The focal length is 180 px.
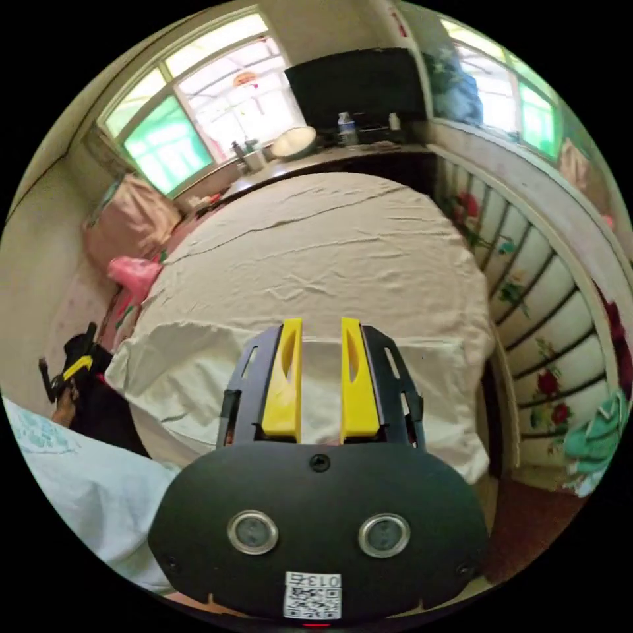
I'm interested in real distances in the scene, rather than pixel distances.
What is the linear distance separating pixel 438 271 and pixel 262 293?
1.264ft

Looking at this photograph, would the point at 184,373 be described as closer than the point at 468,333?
No

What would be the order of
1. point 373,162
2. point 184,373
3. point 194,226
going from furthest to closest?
point 194,226
point 373,162
point 184,373

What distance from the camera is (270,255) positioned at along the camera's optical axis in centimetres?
47.0

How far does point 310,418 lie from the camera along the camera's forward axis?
0.838ft

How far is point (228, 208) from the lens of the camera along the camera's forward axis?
30.40 inches

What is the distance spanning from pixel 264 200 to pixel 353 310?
0.684m

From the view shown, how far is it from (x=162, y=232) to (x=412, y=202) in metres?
1.835

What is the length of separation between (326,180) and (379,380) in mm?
828

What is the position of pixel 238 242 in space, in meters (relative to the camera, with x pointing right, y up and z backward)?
(-0.272, 0.268, -0.558)

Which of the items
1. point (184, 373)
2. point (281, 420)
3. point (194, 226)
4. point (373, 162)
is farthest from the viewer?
point (194, 226)

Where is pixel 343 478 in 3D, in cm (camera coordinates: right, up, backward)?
(0.7, -4.3, -4.0)

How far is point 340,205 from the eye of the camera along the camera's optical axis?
509 millimetres

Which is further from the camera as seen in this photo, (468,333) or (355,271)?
(355,271)

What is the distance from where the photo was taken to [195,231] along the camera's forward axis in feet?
2.532

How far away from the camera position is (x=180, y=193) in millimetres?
1172

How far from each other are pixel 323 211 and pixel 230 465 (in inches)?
24.02

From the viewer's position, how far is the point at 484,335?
0.239 m

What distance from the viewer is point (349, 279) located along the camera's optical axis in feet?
1.192

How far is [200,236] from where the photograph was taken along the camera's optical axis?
71.0 cm

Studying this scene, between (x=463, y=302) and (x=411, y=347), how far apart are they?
5.53 inches

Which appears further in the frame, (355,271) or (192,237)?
(192,237)

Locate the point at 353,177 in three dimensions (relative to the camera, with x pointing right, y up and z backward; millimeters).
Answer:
(140, 580, -599)
